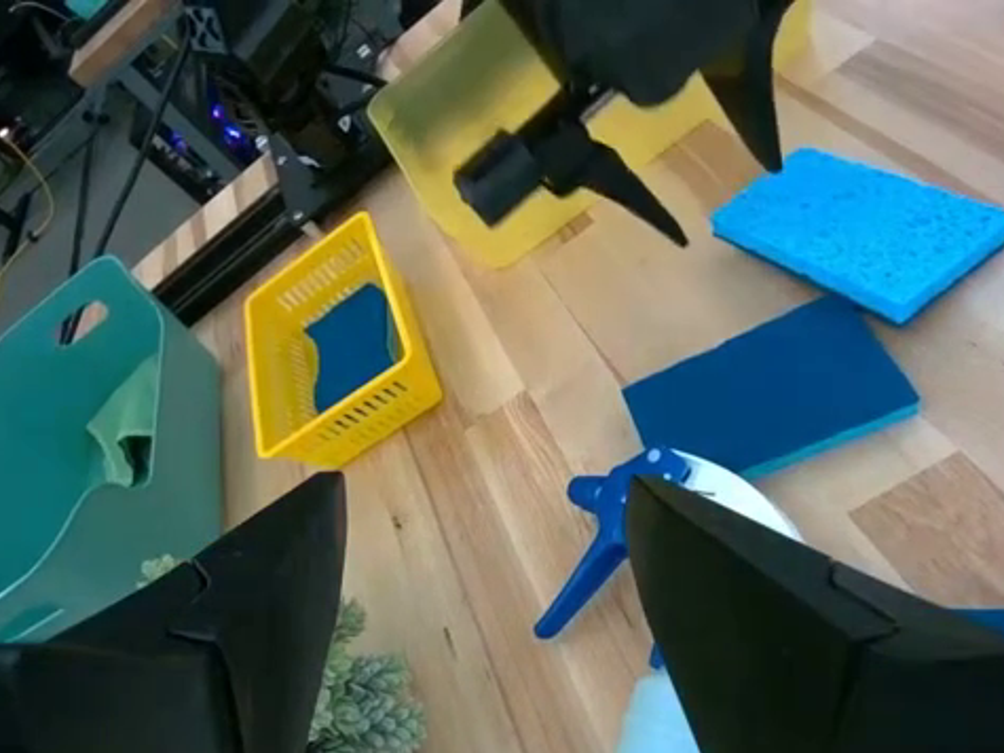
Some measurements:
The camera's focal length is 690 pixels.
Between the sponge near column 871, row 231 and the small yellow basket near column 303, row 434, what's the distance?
I get 301mm.
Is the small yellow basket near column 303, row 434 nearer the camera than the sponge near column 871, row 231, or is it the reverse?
The sponge is nearer.
